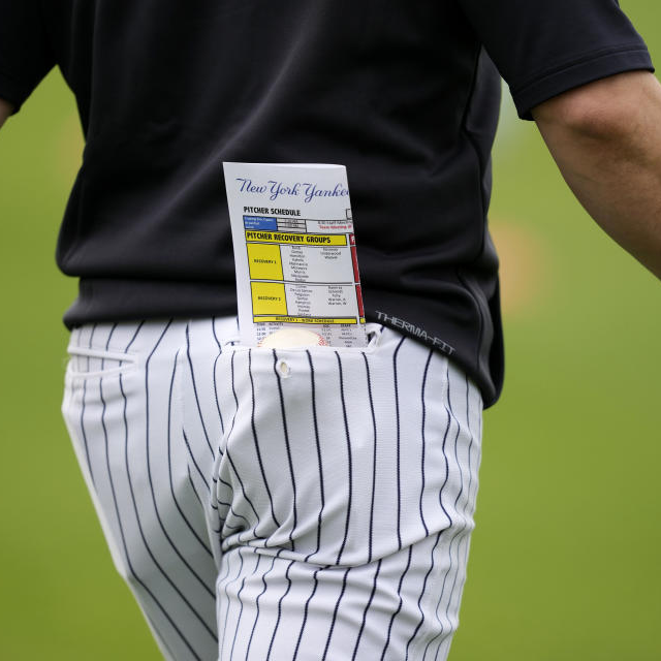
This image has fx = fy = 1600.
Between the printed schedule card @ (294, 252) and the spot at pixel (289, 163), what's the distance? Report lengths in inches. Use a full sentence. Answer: The direct distance between the printed schedule card @ (294, 252) and the spot at pixel (289, 163) works out to 2.6 inches.
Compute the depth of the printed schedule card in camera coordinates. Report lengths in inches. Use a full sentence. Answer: In camera coordinates, the printed schedule card has a depth of 46.3 inches.
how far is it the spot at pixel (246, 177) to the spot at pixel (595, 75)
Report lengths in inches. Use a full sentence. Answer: Measured point to point, the spot at pixel (246, 177) and the spot at pixel (595, 75) are 10.2 inches apart.
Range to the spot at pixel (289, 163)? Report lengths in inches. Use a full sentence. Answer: Seen from the camera, the spot at pixel (289, 163) lies at a depth of 46.2 inches.
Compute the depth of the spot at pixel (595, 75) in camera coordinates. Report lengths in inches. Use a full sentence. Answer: In this image, the depth of the spot at pixel (595, 75) is roughly 44.1 inches.
